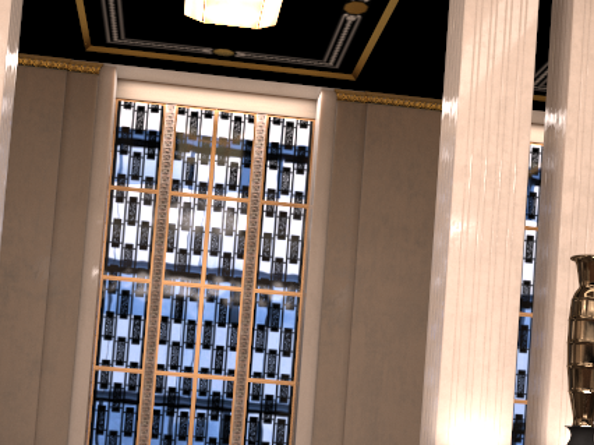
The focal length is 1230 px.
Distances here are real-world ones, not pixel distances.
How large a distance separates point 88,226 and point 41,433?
118 inches

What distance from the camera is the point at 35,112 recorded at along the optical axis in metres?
17.8

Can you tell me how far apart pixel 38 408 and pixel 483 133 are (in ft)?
27.9

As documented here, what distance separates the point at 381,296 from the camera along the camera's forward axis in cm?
1789

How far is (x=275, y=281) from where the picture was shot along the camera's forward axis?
1843 centimetres

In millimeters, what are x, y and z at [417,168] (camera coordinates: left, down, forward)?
(-1778, -786, 18288)

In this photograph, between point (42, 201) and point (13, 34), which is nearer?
point (13, 34)

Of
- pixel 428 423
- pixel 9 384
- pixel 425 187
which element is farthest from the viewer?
pixel 425 187

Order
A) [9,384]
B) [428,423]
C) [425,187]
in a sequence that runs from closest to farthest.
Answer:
[428,423] < [9,384] < [425,187]

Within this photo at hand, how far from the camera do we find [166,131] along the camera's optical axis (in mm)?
18633

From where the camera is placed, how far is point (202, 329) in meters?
18.2

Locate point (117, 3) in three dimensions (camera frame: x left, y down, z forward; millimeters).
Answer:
(2262, -2737, 16034)

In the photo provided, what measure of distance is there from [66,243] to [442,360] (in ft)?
26.4

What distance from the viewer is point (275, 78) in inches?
714

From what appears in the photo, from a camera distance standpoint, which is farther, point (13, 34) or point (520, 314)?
point (520, 314)

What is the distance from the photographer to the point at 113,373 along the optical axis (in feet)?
58.8

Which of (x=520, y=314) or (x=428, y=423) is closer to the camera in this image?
(x=428, y=423)

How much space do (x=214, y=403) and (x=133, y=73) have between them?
4974 mm

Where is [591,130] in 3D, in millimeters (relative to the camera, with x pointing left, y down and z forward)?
(-2745, -846, 11571)

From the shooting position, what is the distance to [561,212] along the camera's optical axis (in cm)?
1140

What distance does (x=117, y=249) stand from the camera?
18.3 meters

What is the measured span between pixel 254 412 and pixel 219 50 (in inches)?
205

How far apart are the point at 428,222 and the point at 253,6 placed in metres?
4.65
